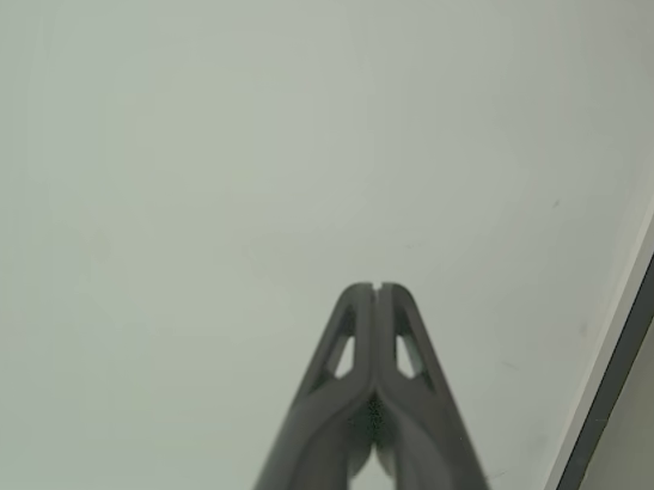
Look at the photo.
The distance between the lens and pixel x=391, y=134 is 27.3 inches.
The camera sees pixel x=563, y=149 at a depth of 27.5 inches.
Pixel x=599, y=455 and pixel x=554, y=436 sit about 3.6 inches from each other.
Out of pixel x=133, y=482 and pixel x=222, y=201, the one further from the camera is pixel x=133, y=482.
